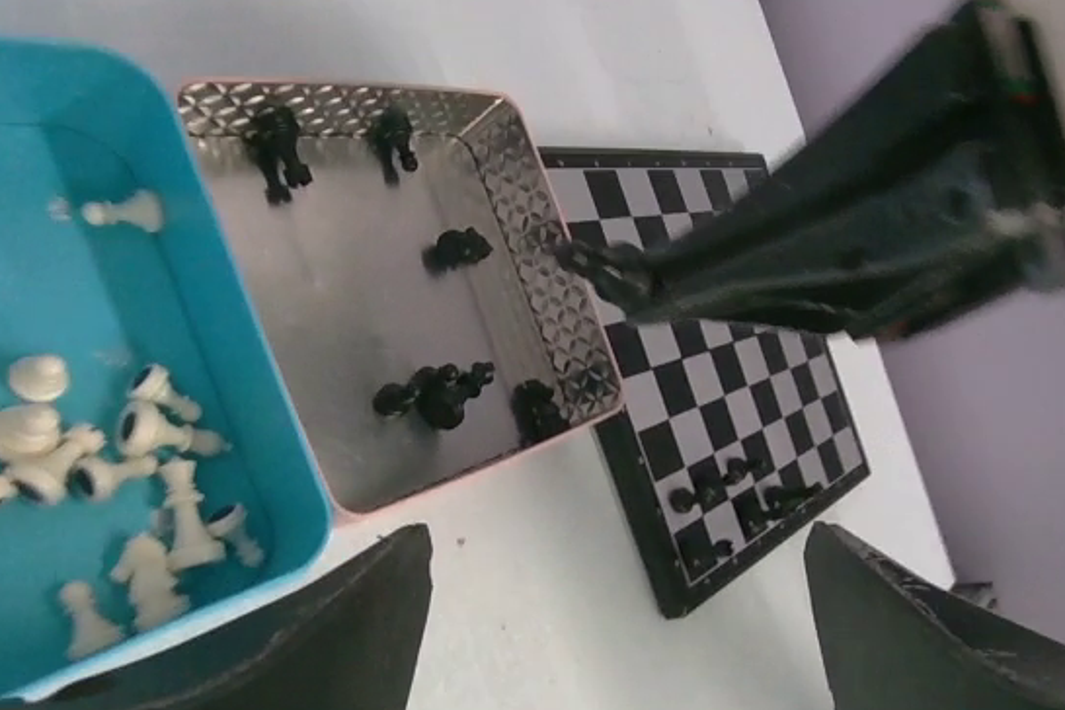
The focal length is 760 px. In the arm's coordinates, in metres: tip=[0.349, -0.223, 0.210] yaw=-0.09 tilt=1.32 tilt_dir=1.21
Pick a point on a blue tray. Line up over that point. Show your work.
Blue tray: pixel (118, 299)
Spot straight below the gripper: (234, 601)
Gap right in the picture ≈ -0.058 m
Gap up in the picture ≈ 0.104 m
Picture right, in the arm's axes = (cos(yaw), sin(yaw)) = (cos(-0.09), sin(-0.09)) = (0.996, -0.090)
Picture up, in the arm's axes = (-sin(yaw), cos(yaw)) = (0.090, 0.996)
Move = gap right × picture right + gap up × picture up = -0.058 × (0.996, -0.090) + 0.104 × (0.090, 0.996) = (-0.048, 0.109) m
Goal = tip + move = (0.349, -0.223) + (-0.048, 0.109) = (0.301, -0.114) m
Length of the move = √((-0.048)² + 0.109²) = 0.119 m
Lined up before moving (within 0.02 m)? 0.119 ≥ 0.02, so no
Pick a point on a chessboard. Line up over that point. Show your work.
Chessboard: pixel (732, 441)
Spot straight below the gripper: (234, 601)
Gap right in the picture ≈ 0.293 m
Gap up in the picture ≈ 0.125 m
Picture right, in the arm's axes = (cos(yaw), sin(yaw)) = (cos(-0.09), sin(-0.09)) = (0.996, -0.090)
Picture up, in the arm's axes = (-sin(yaw), cos(yaw)) = (0.090, 0.996)
Move = gap right × picture right + gap up × picture up = 0.293 × (0.996, -0.090) + 0.125 × (0.090, 0.996) = (0.303, 0.098) m
Goal = tip + move = (0.349, -0.223) + (0.303, 0.098) = (0.652, -0.125) m
Length of the move = √(0.303² + 0.098²) = 0.318 m
Lined up before moving (within 0.02 m)? 0.318 ≥ 0.02, so no
